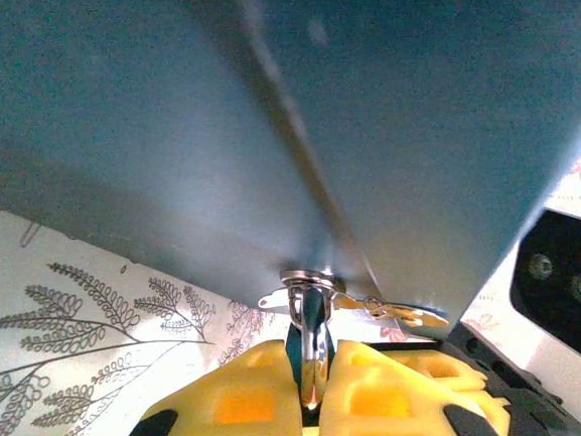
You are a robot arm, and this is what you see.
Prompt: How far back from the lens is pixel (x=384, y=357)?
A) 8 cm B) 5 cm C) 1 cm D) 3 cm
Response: A) 8 cm

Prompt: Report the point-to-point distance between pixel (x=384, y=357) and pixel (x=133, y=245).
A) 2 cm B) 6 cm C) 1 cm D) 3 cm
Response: B) 6 cm

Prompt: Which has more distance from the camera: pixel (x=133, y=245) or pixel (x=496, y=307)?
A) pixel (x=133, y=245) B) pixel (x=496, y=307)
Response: B) pixel (x=496, y=307)

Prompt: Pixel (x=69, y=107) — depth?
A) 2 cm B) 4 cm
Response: B) 4 cm

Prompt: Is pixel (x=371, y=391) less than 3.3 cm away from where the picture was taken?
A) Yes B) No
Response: B) No

